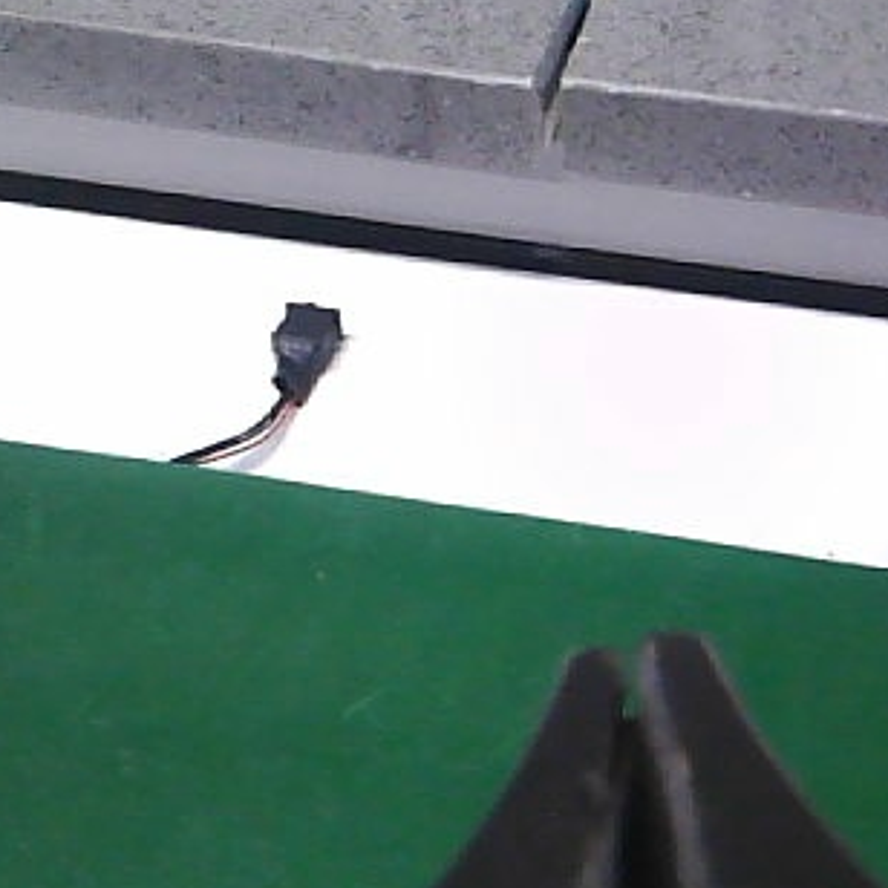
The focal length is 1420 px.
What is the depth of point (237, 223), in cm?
57.8
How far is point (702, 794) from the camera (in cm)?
8.8
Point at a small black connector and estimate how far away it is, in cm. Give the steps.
Pixel: (307, 341)
Edge pixels: (280, 394), (322, 309)
Size in pixels = sqrt((322 - 280)^2 + (394 - 309)^2) = 95 px
True size ≈ 3.6 cm
Distance from the camera = focal length * true size / size in pixels = 1420 * 3.6 / 95 = 53.8 cm
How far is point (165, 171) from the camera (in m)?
0.569
